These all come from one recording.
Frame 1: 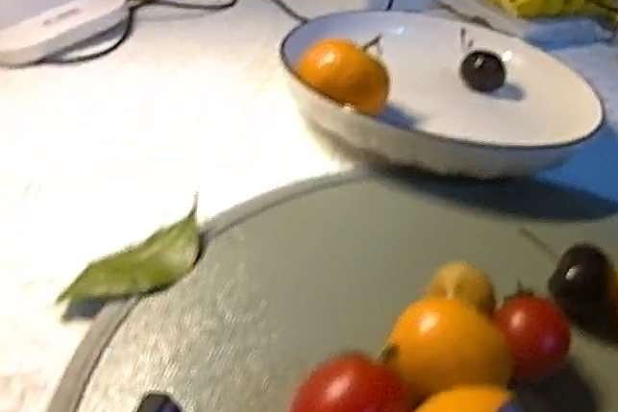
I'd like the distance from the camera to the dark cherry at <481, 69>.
32 centimetres

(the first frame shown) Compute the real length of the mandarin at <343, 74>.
4 centimetres

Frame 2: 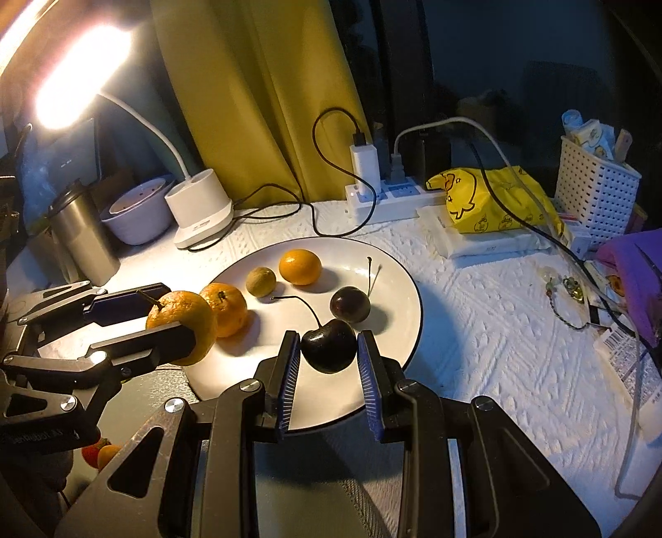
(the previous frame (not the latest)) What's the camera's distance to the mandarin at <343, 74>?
26 centimetres

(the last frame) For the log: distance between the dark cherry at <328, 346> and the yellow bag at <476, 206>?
19 centimetres

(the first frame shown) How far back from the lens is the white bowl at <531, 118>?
32 centimetres

